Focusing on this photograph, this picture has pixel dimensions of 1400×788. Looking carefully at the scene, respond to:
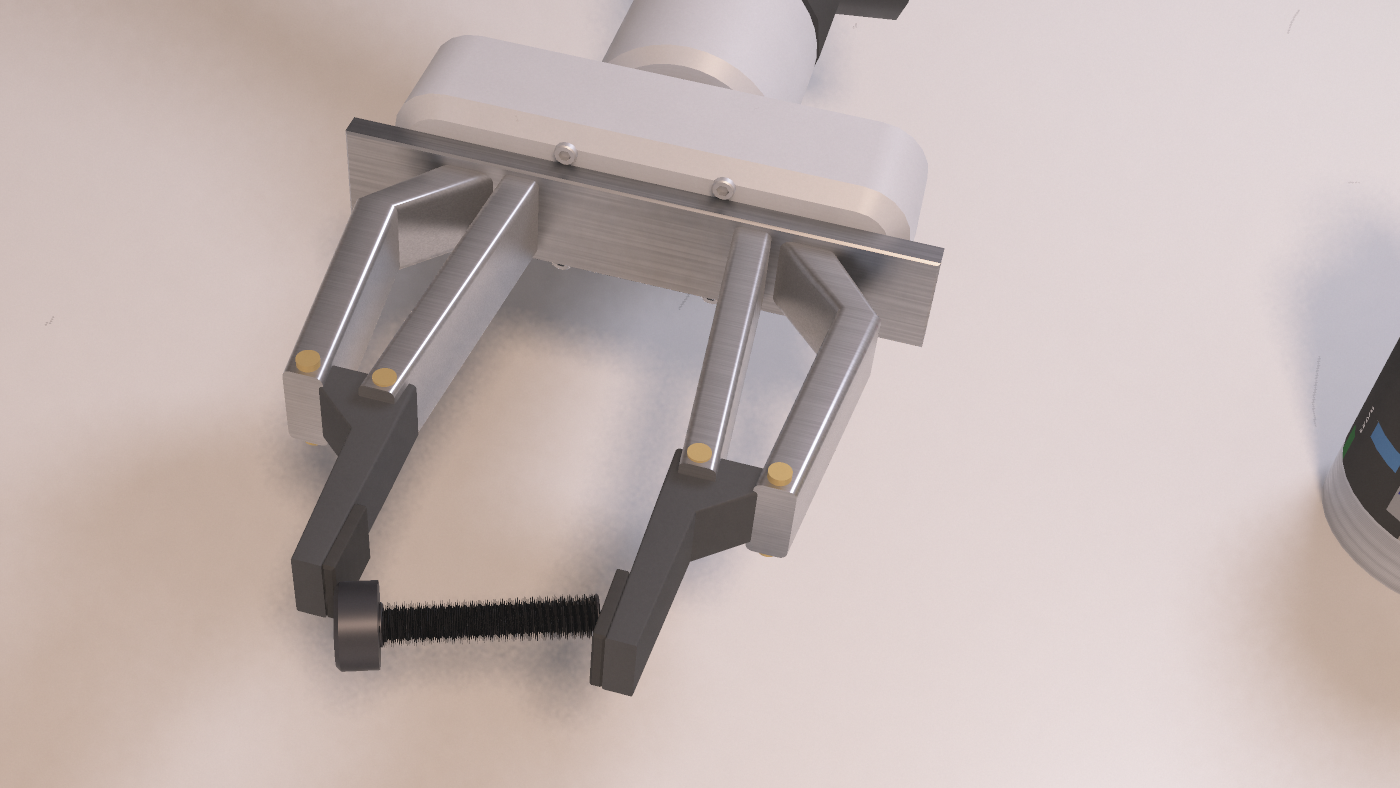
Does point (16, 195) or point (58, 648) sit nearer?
point (58, 648)

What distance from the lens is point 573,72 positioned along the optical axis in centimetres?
39.9

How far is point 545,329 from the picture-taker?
499 millimetres

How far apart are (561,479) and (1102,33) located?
302mm

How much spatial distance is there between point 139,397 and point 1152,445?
10.41 inches

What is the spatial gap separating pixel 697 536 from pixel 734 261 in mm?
66

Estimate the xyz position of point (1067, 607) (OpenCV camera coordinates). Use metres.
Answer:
(0.090, 0.052, 0.452)

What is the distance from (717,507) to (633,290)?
0.633ft

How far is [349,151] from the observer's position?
0.39m

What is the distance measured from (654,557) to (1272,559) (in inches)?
8.61

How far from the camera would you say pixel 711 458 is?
13.14 inches

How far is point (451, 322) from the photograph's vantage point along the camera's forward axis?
1.176ft

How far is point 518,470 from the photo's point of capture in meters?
0.46

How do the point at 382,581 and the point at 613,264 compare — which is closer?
the point at 613,264

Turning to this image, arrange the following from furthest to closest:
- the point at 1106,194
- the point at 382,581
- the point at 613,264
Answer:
1. the point at 1106,194
2. the point at 382,581
3. the point at 613,264

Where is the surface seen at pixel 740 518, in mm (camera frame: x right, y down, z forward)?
(7, 23, 336)

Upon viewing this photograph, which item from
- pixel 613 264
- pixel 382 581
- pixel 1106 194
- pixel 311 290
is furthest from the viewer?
pixel 1106 194

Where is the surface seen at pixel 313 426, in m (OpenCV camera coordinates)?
(-0.073, 0.006, 0.351)

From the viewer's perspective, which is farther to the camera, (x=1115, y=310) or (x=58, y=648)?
(x=1115, y=310)

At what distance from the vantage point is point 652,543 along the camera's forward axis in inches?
12.69

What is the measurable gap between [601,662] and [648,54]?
15.1 centimetres

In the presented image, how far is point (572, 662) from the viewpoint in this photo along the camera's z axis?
41.8 centimetres

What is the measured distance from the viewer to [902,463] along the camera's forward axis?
0.48 meters
